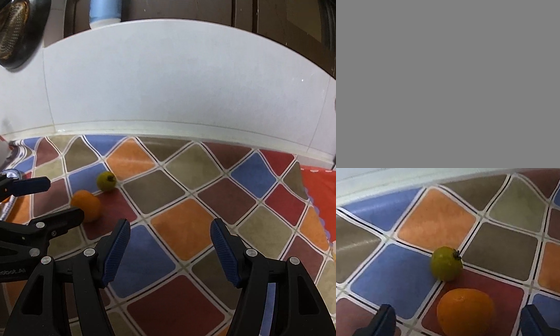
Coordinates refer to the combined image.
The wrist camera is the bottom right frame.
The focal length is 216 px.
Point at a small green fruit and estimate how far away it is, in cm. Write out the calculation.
Location: (446, 264)
Opposite edges: (440, 247), (451, 281)
Apparent size = √((451 − 440)² + (281 − 247)²) = 36 px
True size ≈ 2.9 cm
Depth = focal length × true size ÷ apparent size = 216 × 2.9 ÷ 36 = 17.4 cm
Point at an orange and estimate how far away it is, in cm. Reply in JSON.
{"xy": [465, 314], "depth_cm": 12.7}
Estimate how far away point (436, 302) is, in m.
0.167
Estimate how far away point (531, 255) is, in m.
0.208
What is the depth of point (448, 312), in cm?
13.0
